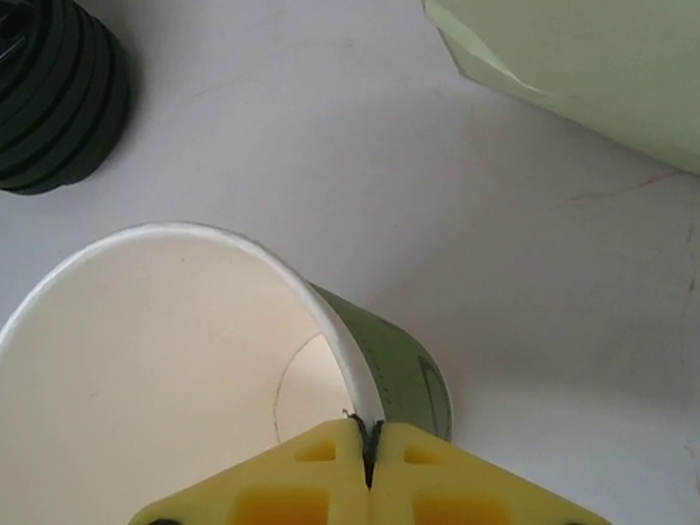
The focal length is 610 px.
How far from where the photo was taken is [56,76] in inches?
9.13

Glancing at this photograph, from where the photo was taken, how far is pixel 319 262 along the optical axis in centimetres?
23.1

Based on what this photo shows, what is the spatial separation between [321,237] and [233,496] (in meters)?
0.165

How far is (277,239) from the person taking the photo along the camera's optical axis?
240 millimetres

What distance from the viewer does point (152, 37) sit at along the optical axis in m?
0.284

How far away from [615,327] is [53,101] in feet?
0.719

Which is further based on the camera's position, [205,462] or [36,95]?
[36,95]

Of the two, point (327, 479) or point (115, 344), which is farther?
point (115, 344)

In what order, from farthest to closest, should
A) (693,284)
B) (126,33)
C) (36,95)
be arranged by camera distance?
(126,33)
(36,95)
(693,284)

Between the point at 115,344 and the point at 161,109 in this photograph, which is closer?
the point at 115,344

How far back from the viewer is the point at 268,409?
7.28 inches

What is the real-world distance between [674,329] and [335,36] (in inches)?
6.46

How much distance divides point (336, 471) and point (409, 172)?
15.8 centimetres

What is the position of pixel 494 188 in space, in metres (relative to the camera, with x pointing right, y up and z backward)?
(0.050, 0.026, -0.208)

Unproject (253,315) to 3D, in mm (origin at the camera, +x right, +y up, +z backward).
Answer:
(-24, -13, -156)

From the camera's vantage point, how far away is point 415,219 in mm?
218

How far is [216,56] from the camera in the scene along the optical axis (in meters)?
0.266

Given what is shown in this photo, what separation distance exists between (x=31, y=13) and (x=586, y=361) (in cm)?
25.8

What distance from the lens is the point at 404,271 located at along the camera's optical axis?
0.217m

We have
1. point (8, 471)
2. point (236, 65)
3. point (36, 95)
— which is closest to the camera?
point (8, 471)

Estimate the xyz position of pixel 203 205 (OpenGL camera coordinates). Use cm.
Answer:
(-6.2, 2.4, -25.7)

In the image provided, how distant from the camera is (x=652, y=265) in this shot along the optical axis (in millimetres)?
184

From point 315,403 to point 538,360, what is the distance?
0.236ft
